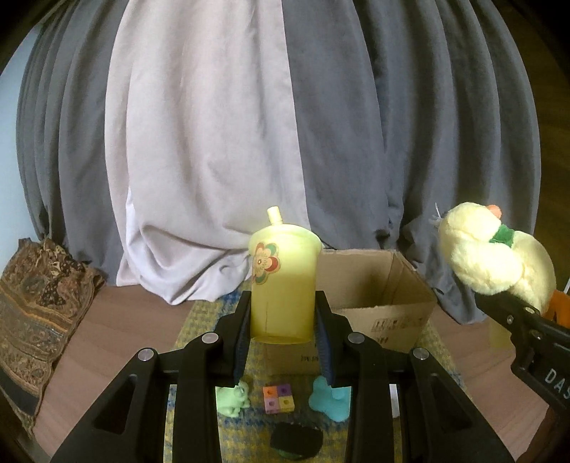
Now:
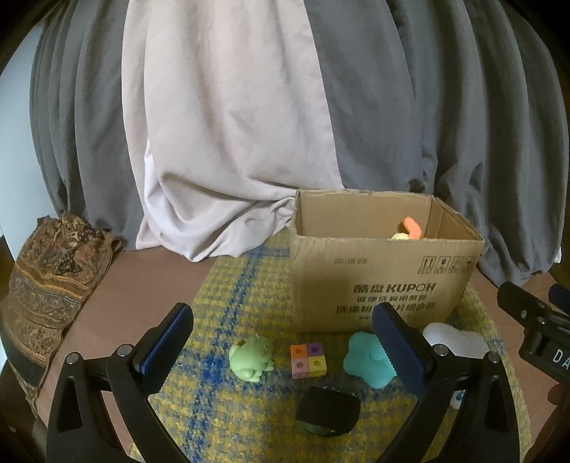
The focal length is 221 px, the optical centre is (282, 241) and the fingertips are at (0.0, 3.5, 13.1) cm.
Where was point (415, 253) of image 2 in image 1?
[368, 317]
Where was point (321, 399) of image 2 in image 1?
[290, 432]
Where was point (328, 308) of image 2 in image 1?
[294, 357]
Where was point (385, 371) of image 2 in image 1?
[344, 407]
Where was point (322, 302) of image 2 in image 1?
[289, 352]
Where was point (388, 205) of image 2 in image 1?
[351, 262]
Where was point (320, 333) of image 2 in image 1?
[288, 375]
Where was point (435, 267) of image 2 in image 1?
[387, 326]
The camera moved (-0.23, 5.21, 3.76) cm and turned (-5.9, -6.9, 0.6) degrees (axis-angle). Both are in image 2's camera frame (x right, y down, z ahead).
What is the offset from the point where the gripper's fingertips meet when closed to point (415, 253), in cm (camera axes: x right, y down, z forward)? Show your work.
Same point in image 1: (368, 317)
Lens distortion: too large to triangulate
Depth ≈ 18.8 cm
Right of the camera ≈ 13.0 cm
Down from the camera ≈ 1.1 cm
From the fingertips = (right, down, depth) − fingertips = (13.0, 1.1, 18.8) − (0.0, 3.5, 13.1) = (13.0, -2.4, 5.7) cm
Is that point where the fingertips would close? no
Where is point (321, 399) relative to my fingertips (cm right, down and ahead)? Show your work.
Same point in image 1: (290, 432)
Lens distortion: too large to triangulate
Depth ≈ 15.4 cm
Right of the camera ≈ 3.4 cm
Down from the camera ≈ 13.8 cm
From the fingertips = (right, down, depth) − fingertips = (3.4, 13.8, 15.4) − (0.0, 3.5, 13.1) = (3.4, 10.3, 2.3) cm
Is that point where the fingertips would close? no
